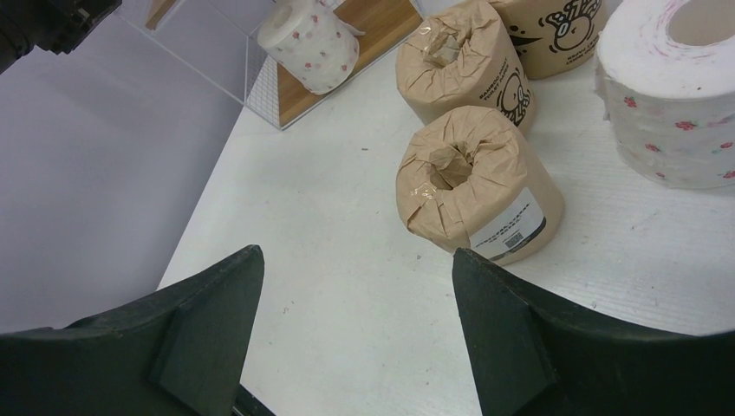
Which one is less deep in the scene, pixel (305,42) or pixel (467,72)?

Should be pixel (467,72).

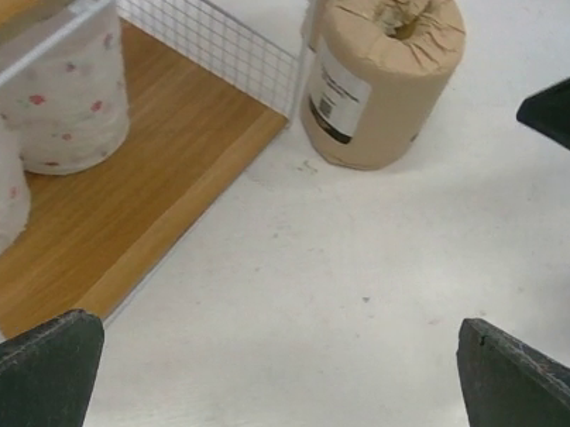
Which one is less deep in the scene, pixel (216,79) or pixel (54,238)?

Should be pixel (54,238).

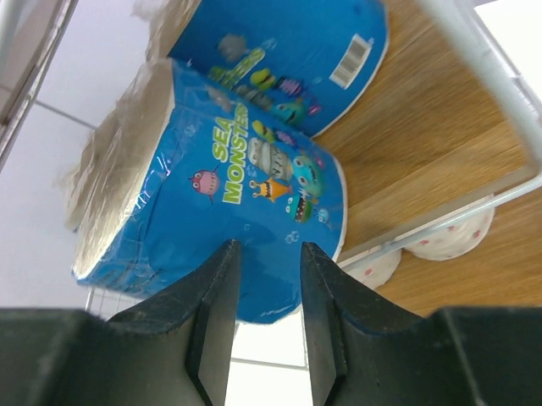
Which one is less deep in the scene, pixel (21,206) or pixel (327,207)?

Should be pixel (327,207).

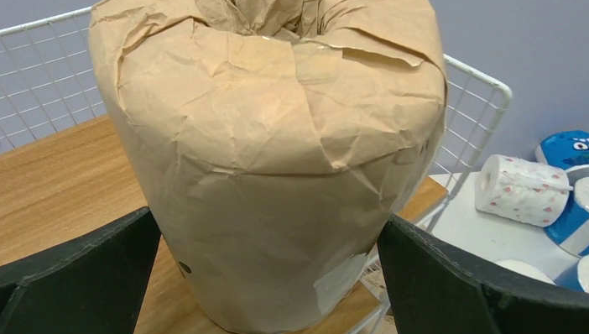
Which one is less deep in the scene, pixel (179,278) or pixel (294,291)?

Should be pixel (294,291).

